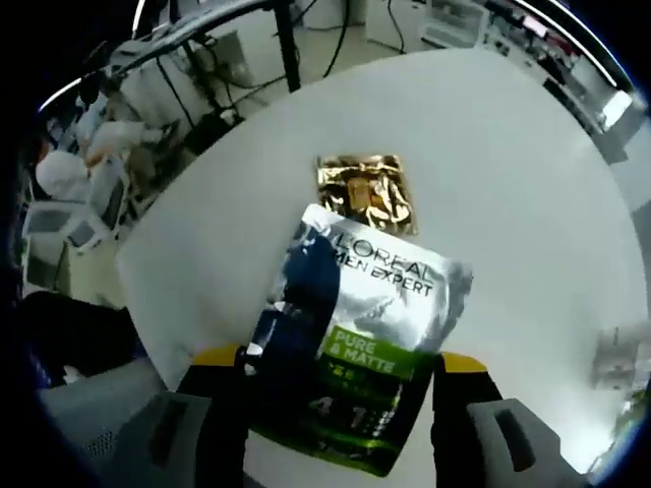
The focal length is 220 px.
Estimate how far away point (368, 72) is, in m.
0.201
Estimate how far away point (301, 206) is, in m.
0.144
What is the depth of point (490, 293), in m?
0.127
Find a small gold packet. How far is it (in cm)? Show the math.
Pixel: (362, 188)
Edges: (319, 195), (409, 195)
Apparent size = 409 − 319 = 90 px
True size ≈ 6.5 cm
Distance = focal length × true size ÷ apparent size = 220 × 6.5 ÷ 90 = 15.9 cm
